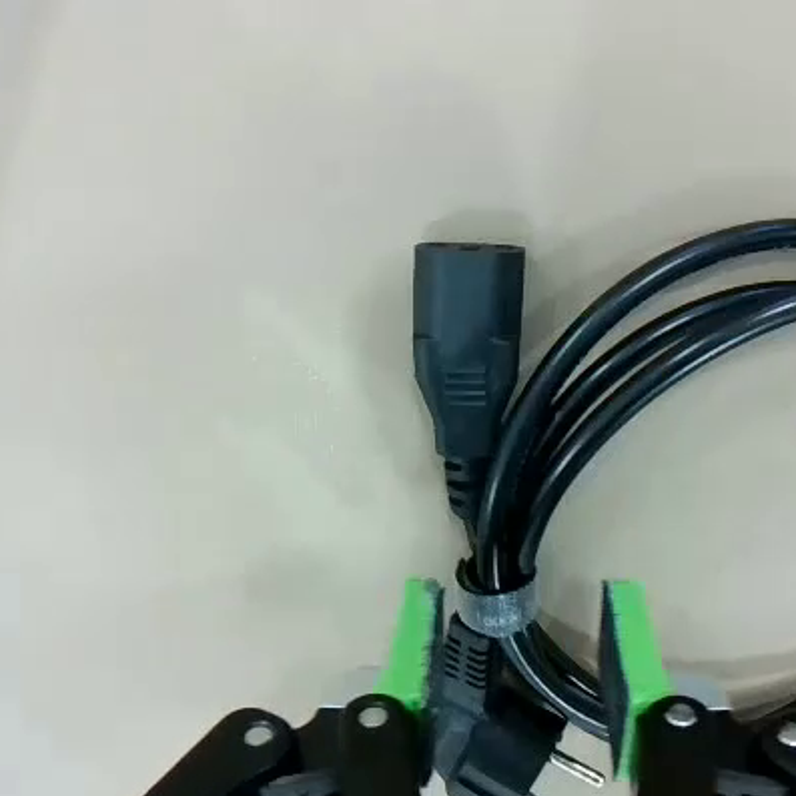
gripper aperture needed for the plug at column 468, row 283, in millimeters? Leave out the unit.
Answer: 20
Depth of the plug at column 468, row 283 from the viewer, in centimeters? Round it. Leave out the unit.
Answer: 14
